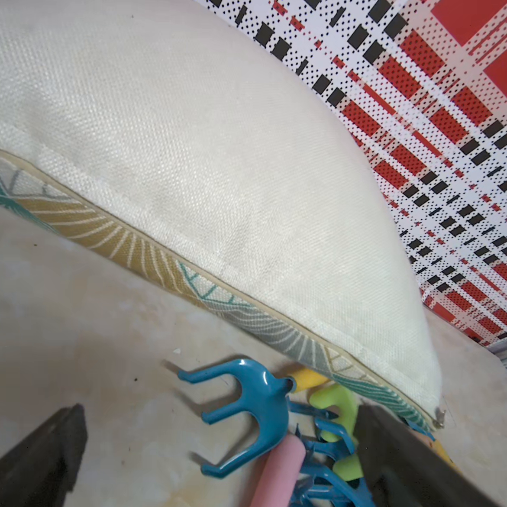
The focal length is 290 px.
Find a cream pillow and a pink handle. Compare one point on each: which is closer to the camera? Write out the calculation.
Cream pillow: at (117, 117), depth ≈ 14.6 cm
Pink handle: at (279, 479), depth ≈ 21.3 cm
Depths: 14.6 < 21.3
Closer to the camera: cream pillow
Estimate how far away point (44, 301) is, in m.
0.216
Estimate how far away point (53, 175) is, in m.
0.148
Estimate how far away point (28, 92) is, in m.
0.134
